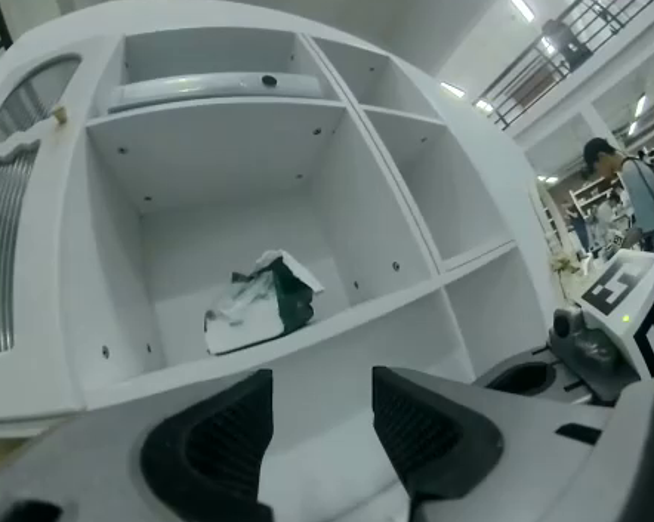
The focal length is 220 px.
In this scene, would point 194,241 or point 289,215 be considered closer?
point 194,241

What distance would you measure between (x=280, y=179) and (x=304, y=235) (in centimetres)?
13.6

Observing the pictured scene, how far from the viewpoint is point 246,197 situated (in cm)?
48.1

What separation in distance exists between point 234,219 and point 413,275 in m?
0.374

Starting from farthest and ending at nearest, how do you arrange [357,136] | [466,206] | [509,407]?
[466,206] → [357,136] → [509,407]

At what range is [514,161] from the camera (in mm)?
1368

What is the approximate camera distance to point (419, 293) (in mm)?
256

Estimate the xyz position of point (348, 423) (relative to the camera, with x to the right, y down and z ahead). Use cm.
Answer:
(4.6, 33.8, 40.2)

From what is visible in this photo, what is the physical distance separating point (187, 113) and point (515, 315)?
73.5 cm

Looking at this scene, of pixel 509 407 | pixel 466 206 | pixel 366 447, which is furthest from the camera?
pixel 466 206

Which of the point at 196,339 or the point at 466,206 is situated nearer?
the point at 196,339

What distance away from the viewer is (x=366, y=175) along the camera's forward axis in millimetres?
343

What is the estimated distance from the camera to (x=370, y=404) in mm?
431

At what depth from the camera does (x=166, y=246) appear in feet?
1.277

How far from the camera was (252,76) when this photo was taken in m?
0.278

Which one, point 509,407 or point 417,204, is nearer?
point 509,407

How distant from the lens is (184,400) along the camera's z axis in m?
0.303

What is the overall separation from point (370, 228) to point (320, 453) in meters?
0.446

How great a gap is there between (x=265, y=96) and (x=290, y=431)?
57.6 centimetres

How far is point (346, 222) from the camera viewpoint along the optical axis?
0.426 metres

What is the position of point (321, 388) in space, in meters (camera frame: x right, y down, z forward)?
(-0.009, 0.255, 0.410)

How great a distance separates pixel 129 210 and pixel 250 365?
373mm

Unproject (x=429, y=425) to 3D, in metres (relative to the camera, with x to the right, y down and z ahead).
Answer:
(0.031, 0.048, 0.054)
